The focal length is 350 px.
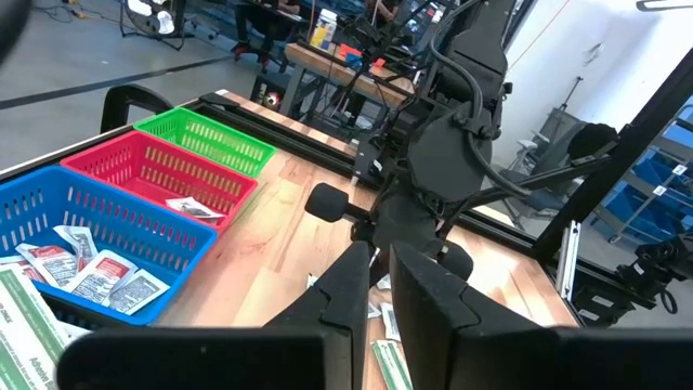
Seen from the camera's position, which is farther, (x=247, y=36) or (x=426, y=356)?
(x=247, y=36)

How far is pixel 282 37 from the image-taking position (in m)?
3.553

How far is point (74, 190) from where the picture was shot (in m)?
0.301

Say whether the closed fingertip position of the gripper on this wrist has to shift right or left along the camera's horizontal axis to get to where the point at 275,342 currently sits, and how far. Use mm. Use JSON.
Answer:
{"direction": "left", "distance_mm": 17}

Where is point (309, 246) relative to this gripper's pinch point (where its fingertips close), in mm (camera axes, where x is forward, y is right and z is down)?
(336, -60, 42)

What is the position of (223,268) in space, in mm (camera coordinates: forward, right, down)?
(358, -128, 71)

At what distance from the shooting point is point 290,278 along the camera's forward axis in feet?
1.257

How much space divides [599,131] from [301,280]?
3.107 m

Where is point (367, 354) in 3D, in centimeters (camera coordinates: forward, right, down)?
(33.9, 1.8, 15.2)

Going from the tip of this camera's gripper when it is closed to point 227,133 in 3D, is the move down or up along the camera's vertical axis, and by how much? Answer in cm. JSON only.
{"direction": "up", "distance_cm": 11.4}

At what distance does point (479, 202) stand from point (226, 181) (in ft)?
1.551

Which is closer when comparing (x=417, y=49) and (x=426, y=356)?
(x=426, y=356)

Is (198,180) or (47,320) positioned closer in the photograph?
(47,320)

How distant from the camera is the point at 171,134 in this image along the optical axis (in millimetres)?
488

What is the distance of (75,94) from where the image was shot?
2.149 metres

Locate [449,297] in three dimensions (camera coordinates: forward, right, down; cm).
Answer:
(6.9, 2.0, 2.0)

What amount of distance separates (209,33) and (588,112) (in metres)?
4.245

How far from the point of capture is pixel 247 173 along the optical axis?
516 mm

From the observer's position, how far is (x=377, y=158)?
0.760 metres

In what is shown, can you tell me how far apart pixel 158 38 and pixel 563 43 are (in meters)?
4.208

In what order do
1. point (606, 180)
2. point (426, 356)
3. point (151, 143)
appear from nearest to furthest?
1. point (426, 356)
2. point (151, 143)
3. point (606, 180)

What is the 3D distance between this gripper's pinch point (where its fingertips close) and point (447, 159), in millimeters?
176

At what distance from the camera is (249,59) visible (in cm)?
391.2

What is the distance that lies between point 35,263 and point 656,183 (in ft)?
15.254

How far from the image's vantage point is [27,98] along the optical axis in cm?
191.1

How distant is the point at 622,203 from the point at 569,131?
3.099ft

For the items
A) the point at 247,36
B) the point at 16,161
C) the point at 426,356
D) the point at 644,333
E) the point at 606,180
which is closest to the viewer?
the point at 644,333
